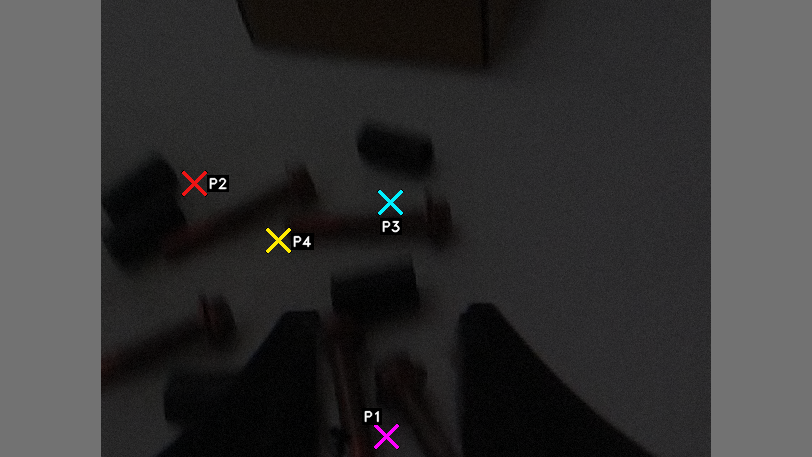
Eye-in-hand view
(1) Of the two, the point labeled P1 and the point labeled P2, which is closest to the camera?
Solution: the point labeled P1
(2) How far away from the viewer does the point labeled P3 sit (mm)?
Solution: 268 mm
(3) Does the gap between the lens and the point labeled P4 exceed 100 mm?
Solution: yes
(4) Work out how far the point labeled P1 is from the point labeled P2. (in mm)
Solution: 136 mm
